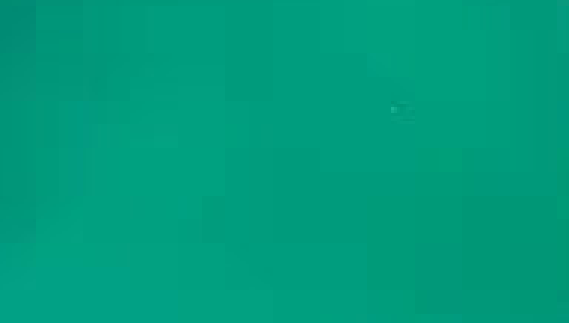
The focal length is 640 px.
sensor-to-surface at (268,188) distance ... 37.5 cm.
the surface at (191,318) z-depth ... 34.9 cm.
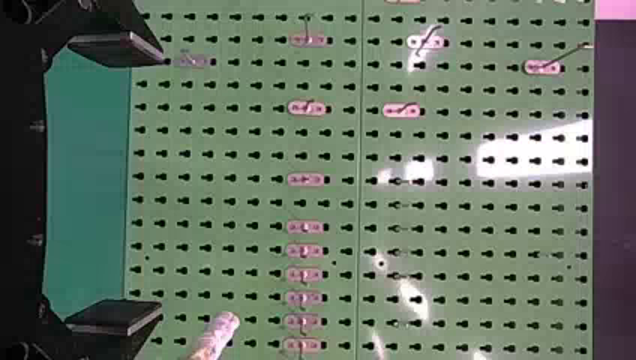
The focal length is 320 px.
sensor-to-surface at (485,267) distance ... 68.3 cm.
the surface at (537,267) z-depth ... 68.2 cm.
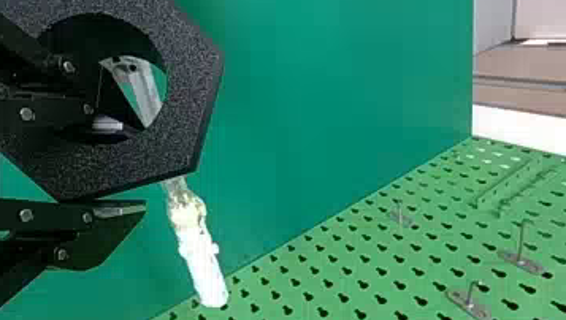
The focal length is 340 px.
sensor-to-surface at (386,170) distance ... 94.5 cm.
the surface at (411,86) z-depth ... 90.7 cm.
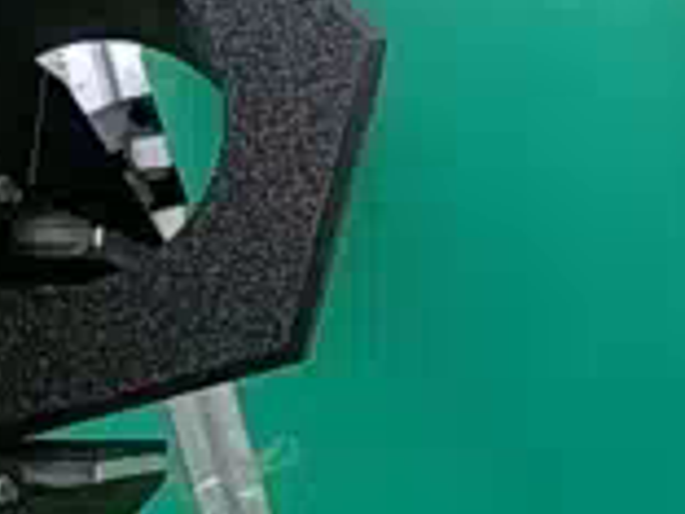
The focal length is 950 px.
sensor-to-surface at (555,15) distance ... 69.5 cm.
the surface at (485,366) z-depth ... 68.9 cm.
